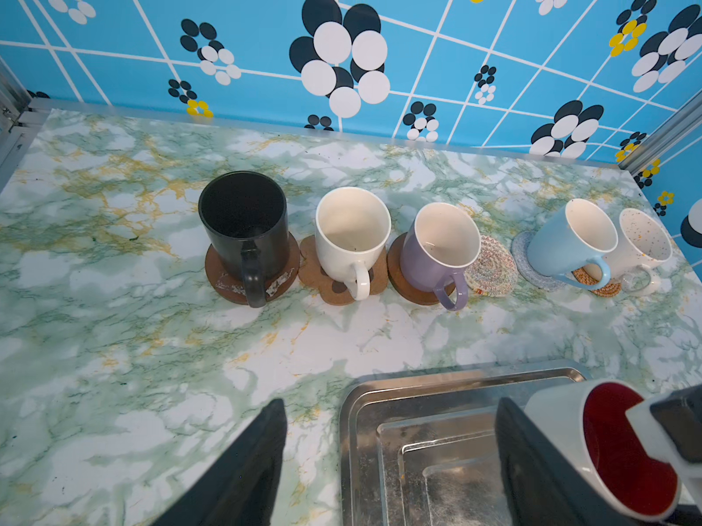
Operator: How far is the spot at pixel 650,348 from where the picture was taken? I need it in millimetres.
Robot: 424 mm
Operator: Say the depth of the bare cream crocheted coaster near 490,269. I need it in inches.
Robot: 17.3 in
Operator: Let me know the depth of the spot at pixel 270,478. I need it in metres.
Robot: 0.092 m
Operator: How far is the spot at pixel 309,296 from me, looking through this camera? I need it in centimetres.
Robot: 39.1 cm
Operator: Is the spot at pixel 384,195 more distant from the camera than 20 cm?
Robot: Yes
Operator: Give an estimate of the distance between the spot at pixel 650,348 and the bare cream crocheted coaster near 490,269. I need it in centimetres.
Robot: 28.5 cm
